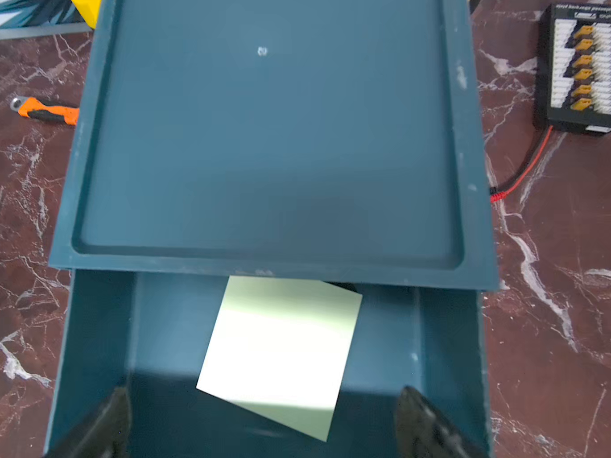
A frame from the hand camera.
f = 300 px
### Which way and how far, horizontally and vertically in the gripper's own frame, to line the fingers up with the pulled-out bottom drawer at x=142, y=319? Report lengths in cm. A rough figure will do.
8 centimetres left, 5 centimetres down

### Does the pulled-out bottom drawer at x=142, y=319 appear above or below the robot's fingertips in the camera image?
above

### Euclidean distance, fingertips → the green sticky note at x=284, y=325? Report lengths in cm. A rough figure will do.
~7 centimetres

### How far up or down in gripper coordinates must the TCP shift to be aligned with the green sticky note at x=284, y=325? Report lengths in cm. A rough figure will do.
3 centimetres down

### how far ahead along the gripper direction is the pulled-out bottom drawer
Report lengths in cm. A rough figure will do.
~9 centimetres

